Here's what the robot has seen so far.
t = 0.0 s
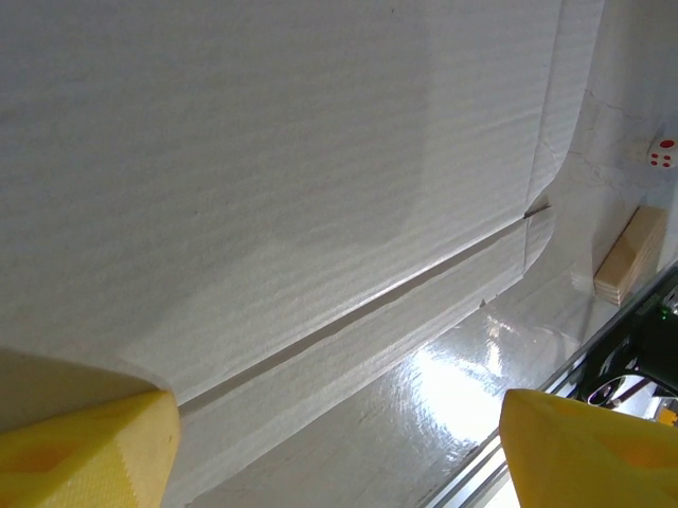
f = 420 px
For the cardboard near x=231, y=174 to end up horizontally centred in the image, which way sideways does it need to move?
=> Right
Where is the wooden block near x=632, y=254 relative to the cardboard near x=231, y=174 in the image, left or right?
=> Right
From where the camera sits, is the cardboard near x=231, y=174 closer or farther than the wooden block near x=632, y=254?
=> Closer
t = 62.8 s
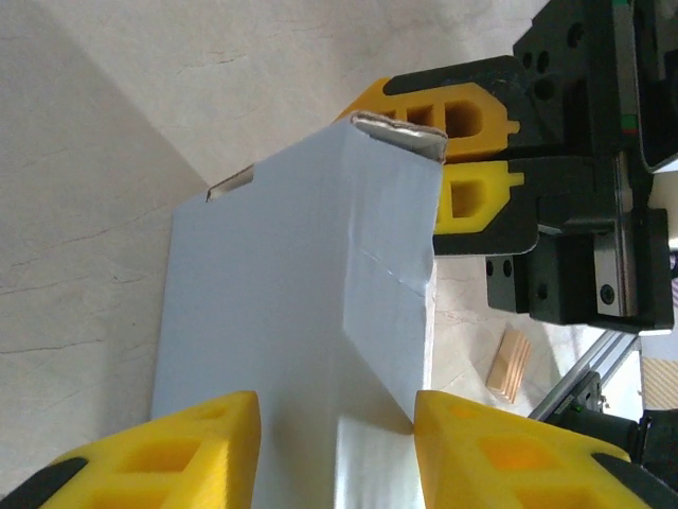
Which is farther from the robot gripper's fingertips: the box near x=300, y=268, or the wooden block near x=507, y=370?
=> The wooden block
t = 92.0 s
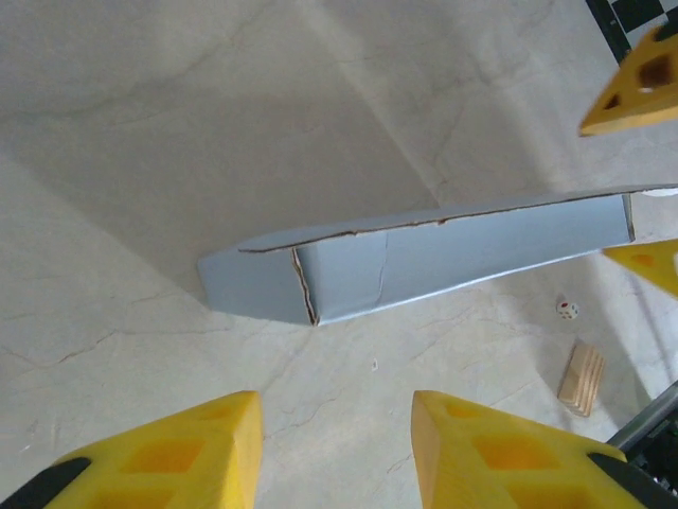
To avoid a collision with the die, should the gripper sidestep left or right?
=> Left
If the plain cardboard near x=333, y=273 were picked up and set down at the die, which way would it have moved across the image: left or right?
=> Right
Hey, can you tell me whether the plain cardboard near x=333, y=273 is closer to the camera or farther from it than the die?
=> Closer
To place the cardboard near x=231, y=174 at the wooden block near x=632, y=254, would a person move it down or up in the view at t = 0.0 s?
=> Down
